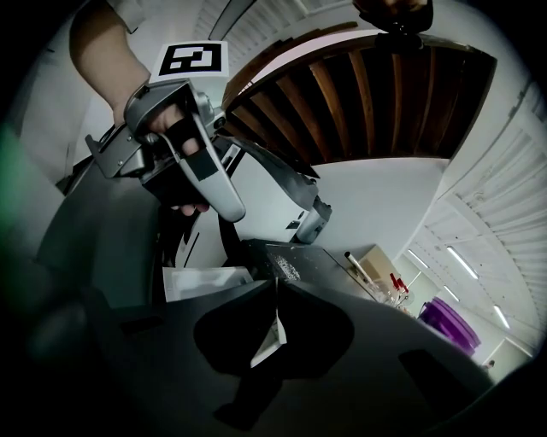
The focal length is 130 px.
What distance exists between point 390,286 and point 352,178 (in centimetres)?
123.9

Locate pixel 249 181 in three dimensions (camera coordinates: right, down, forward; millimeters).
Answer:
(-106, -138, 476)

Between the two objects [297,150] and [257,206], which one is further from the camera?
[297,150]

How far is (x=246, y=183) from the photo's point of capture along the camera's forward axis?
47.9cm

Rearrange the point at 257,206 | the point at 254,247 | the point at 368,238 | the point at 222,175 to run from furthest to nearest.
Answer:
the point at 368,238, the point at 257,206, the point at 254,247, the point at 222,175

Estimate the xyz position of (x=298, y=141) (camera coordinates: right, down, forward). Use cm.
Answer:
(26.5, -93.4, 143.7)

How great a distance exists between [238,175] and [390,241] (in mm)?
1573

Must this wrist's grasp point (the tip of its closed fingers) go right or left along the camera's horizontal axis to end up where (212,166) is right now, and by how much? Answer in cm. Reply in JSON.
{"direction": "left", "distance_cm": 4.5}

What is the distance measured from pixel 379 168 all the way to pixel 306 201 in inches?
52.49

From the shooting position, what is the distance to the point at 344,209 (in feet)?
4.734

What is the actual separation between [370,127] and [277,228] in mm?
1355

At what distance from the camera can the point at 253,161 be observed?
0.474m

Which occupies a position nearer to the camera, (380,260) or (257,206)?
(257,206)

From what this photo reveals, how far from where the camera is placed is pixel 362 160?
1.346m

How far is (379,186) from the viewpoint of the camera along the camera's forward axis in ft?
4.022

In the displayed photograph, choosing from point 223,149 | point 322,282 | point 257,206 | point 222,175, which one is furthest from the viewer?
point 223,149

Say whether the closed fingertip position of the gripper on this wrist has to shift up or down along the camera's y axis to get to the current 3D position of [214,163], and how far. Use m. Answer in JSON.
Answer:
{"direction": "up", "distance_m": 0.097}

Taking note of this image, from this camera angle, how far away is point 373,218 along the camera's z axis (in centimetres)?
124.7

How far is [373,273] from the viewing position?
999mm

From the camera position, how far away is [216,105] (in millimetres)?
112

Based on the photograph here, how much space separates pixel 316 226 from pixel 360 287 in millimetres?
746

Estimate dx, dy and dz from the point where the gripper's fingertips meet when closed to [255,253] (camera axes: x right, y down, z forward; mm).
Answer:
(-33, 16, 130)

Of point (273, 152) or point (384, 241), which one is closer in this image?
point (273, 152)

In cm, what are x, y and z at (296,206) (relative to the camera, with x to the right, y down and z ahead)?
(8.2, -4.5, 55.0)

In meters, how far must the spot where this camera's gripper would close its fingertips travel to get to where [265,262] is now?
0.132

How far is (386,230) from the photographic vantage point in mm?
1156

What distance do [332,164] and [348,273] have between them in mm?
1473
